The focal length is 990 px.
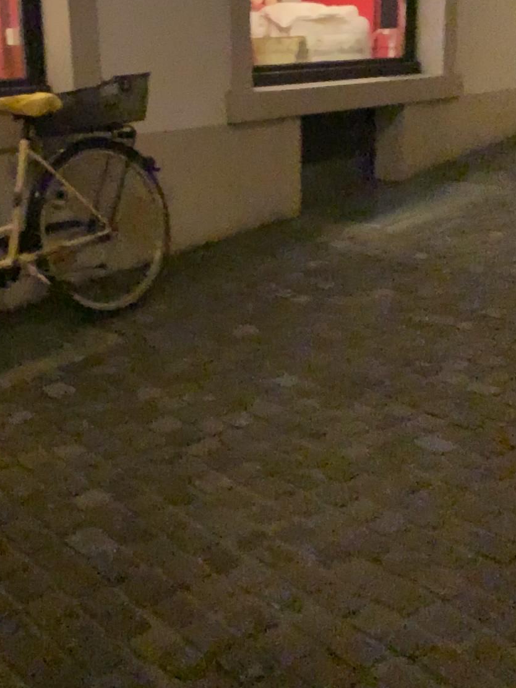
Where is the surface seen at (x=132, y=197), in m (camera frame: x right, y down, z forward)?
(-0.56, -0.66, 4.40)

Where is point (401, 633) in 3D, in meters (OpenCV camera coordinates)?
(0.30, 0.60, 2.11)

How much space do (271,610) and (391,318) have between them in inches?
72.1

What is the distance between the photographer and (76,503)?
8.56 feet

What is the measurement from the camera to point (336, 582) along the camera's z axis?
7.48 feet

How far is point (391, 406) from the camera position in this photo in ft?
10.2

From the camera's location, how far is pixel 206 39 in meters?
4.68

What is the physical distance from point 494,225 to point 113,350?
2299 mm

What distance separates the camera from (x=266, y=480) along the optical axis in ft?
8.89

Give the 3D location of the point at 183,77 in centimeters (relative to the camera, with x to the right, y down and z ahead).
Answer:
(-35, -126, 461)

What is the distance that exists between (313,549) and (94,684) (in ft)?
2.11

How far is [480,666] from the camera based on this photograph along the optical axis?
6.63 feet

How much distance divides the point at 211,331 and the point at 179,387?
1.67ft

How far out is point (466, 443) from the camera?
113 inches

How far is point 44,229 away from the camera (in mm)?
3957

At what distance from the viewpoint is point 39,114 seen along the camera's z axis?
12.6ft
